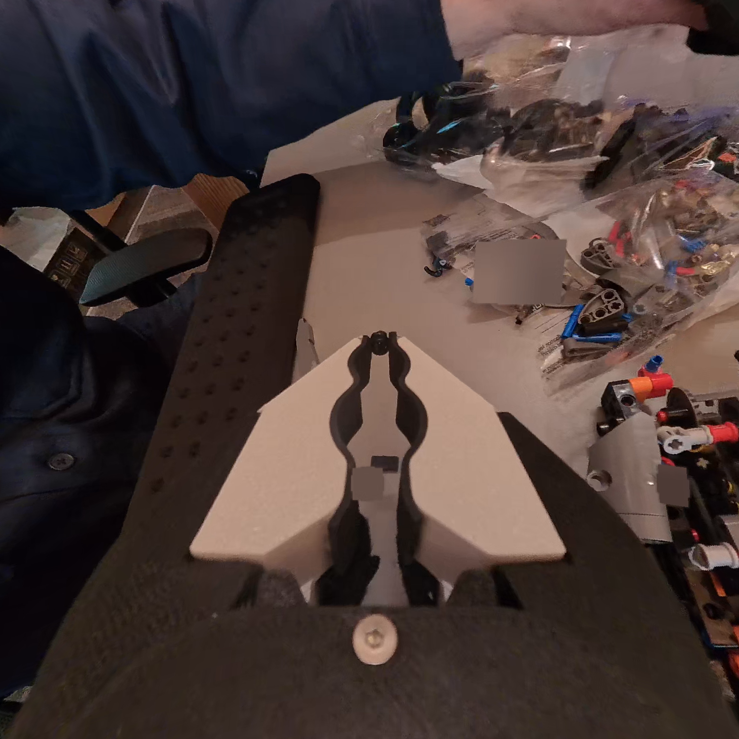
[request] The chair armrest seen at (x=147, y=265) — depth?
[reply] ~0.585 meters
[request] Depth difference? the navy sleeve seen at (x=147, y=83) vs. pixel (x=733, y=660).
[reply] ~0.171 meters
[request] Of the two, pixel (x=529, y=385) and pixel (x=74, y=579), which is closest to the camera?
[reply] pixel (x=529, y=385)
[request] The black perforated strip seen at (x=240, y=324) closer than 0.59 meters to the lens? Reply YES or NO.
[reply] YES
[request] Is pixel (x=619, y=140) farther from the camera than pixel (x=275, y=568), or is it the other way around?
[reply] pixel (x=619, y=140)
